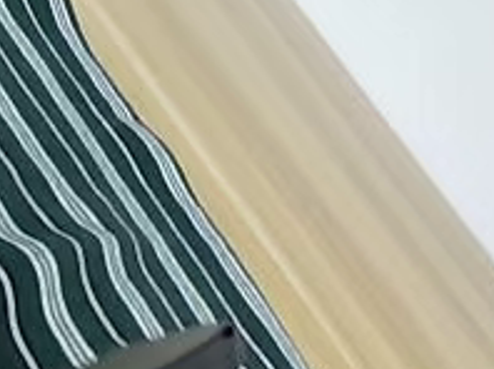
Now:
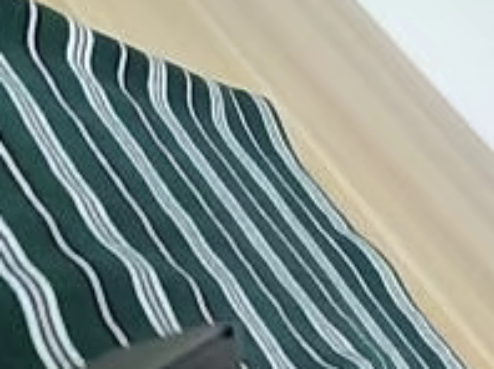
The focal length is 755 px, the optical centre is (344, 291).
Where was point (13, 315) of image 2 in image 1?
out of view
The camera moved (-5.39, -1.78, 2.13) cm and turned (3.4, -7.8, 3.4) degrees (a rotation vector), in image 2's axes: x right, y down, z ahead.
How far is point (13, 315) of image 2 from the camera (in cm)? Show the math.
Same point in image 1: out of view, so can't triangulate
Estimated depth ≈ 16.8 cm
